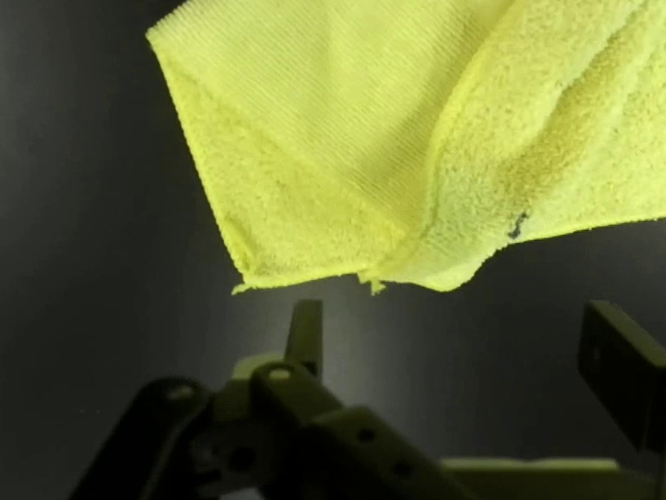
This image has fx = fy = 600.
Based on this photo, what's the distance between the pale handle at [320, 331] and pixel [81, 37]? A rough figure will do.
Not in view.
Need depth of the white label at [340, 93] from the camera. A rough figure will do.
No white label in view.
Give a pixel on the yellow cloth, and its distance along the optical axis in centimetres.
[513, 104], 17 cm
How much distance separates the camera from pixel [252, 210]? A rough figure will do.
19 cm.
